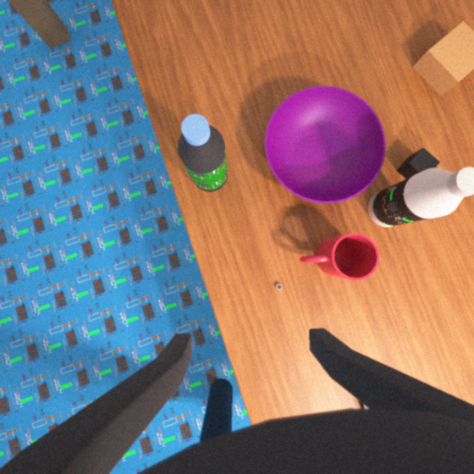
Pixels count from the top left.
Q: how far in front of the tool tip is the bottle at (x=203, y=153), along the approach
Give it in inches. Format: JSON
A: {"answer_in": 6.8}
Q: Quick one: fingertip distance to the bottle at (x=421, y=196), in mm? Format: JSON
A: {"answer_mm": 306}
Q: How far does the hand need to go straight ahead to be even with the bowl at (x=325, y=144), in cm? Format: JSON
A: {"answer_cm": 30.4}
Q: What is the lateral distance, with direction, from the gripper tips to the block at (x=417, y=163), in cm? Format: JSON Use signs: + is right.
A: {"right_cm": 28.4}
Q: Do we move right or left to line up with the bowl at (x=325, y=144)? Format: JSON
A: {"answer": "right"}
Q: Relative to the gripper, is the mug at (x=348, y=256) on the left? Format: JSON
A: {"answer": false}
